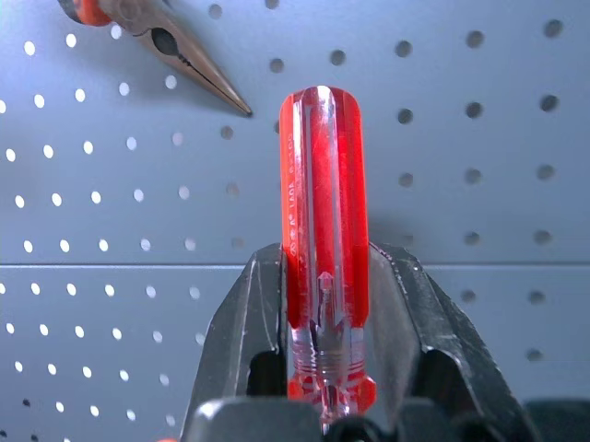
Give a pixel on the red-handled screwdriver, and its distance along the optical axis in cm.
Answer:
(323, 212), 9.3 cm

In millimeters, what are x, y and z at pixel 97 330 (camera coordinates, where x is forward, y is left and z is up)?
(186, 102, -55)

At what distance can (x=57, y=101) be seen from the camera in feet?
0.537

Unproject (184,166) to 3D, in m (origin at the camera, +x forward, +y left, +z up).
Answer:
(0.157, 0.048, 0.025)

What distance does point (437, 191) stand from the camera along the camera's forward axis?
0.139 meters

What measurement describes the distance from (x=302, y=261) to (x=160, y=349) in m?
0.122

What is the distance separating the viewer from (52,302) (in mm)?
189

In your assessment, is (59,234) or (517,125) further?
(59,234)

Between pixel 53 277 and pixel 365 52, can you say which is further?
pixel 53 277

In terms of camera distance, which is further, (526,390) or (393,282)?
(526,390)

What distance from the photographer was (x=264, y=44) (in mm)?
139

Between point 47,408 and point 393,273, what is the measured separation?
0.734ft

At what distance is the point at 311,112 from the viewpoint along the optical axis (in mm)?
95

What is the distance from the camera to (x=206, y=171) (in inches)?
6.11

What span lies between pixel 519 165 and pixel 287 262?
0.096m

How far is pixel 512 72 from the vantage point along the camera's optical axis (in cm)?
12.6

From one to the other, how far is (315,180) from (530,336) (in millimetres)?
117

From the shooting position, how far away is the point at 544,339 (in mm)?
143
